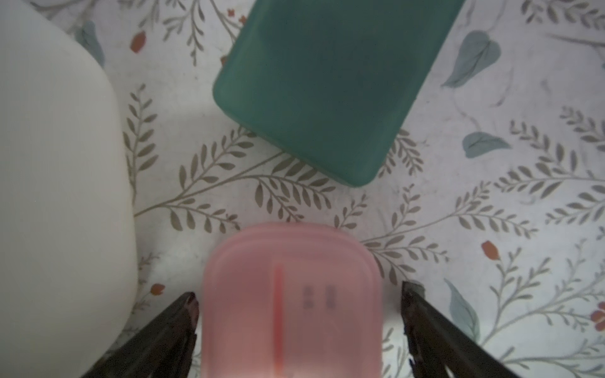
Input: How far is the green case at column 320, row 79 laterally from where the fingertips are? Give it in inches.
Output: 0.3 inches to the right
Input: wrist view, fingers at the green case, up or down?
Output: up
Input: how far forward must the claw go to be level with the green case
Give it in inches.
Output: about 1.2 inches
